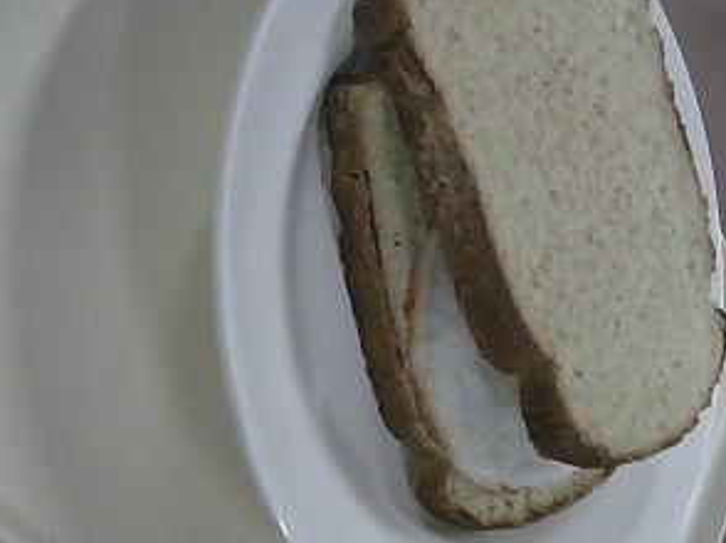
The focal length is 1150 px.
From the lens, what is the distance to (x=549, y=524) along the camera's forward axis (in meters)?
0.342

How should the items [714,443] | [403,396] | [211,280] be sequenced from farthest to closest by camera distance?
1. [714,443]
2. [403,396]
3. [211,280]

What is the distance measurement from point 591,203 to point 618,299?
2.7 centimetres

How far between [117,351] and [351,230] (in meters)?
0.066

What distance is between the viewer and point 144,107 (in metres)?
0.263

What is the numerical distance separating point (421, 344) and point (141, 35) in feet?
0.329

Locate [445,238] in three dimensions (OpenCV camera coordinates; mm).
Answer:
(21, -8, 286)

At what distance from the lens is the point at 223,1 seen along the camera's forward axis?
282 millimetres

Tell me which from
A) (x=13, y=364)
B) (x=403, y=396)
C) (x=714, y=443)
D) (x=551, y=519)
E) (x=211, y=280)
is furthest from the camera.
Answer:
(x=714, y=443)

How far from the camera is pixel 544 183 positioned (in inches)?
11.68

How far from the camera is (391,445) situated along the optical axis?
0.306 meters

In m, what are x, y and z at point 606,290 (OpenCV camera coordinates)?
(0.065, 0.005, 0.305)

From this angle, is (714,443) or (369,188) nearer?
(369,188)

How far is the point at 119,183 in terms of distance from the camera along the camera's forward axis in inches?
10.13

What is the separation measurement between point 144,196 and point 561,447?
4.81 inches

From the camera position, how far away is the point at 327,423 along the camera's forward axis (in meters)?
0.287

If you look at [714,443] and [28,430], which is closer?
[28,430]

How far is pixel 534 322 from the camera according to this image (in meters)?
0.286

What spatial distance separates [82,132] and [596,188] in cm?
13.5

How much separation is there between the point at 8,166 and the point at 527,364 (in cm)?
13.1

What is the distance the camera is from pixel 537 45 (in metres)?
0.302

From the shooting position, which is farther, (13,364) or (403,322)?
(403,322)

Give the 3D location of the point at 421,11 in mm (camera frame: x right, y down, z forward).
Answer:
(14, -63, 277)
